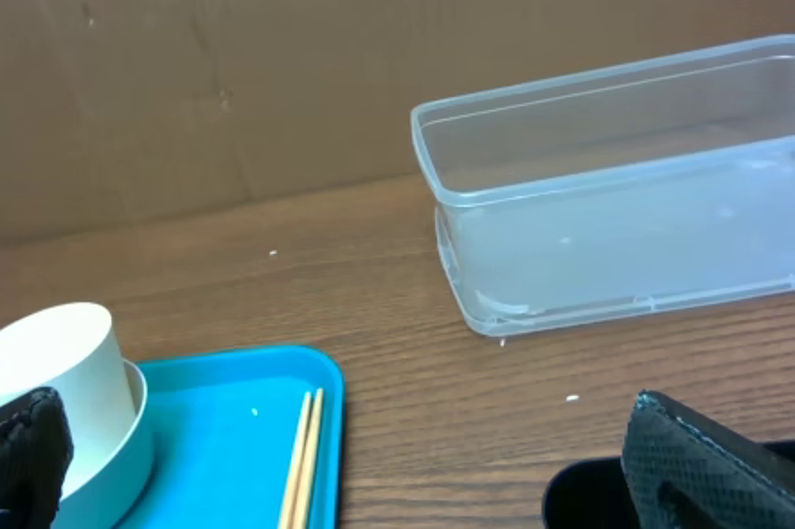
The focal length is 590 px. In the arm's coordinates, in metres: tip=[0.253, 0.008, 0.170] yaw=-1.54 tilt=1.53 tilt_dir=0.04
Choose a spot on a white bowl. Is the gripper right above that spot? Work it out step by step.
White bowl: pixel (94, 506)
Where the gripper would land: below the picture
Gap right in the picture: about -0.157 m
Gap up in the picture: about 0.117 m
Picture right, in the arm's axes = (cos(yaw), sin(yaw)) = (cos(-1.54), sin(-1.54)) = (0.031, -1.000)
Picture up, in the arm's axes = (-sin(yaw), cos(yaw)) = (1.000, 0.031)
Move = gap right * picture right + gap up * picture up = -0.157 * (0.031, -1.000) + 0.117 * (1.000, 0.031) = (0.112, 0.161) m
Target = tip + move = (0.253, 0.008) + (0.112, 0.161) = (0.365, 0.169) m
Length of the move = sqrt(0.112^2 + 0.161^2) = 0.196 m
Lined up (within 0.02 m)? 0.196 >= 0.02, so no
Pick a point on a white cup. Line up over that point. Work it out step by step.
White cup: pixel (54, 349)
Where the gripper would land: below the picture
Gap right in the picture: about -0.181 m
Gap up in the picture: about 0.174 m
Picture right, in the arm's axes = (cos(yaw), sin(yaw)) = (cos(-1.54), sin(-1.54)) = (0.031, -1.000)
Picture up, in the arm's axes = (-sin(yaw), cos(yaw)) = (1.000, 0.031)
Move = gap right * picture right + gap up * picture up = -0.181 * (0.031, -1.000) + 0.174 * (1.000, 0.031) = (0.168, 0.186) m
Target = tip + move = (0.253, 0.008) + (0.168, 0.186) = (0.421, 0.194) m
Length of the move = sqrt(0.168^2 + 0.186^2) = 0.251 m
Lined up before the move (within 0.02 m)? 0.251 >= 0.02, so no
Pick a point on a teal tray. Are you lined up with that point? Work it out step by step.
Teal tray: pixel (223, 412)
Where the gripper would land: below the picture
Gap right in the picture: about -0.115 m
Gap up in the picture: about 0.195 m
Picture right, in the arm's axes = (cos(yaw), sin(yaw)) = (cos(-1.54), sin(-1.54)) = (0.031, -1.000)
Picture up, in the arm's axes = (-sin(yaw), cos(yaw)) = (1.000, 0.031)
Move = gap right * picture right + gap up * picture up = -0.115 * (0.031, -1.000) + 0.195 * (1.000, 0.031) = (0.191, 0.121) m
Target = tip + move = (0.253, 0.008) + (0.191, 0.121) = (0.444, 0.129) m
Length of the move = sqrt(0.191^2 + 0.121^2) = 0.226 m
Lined up (within 0.02 m)? 0.226 >= 0.02, so no
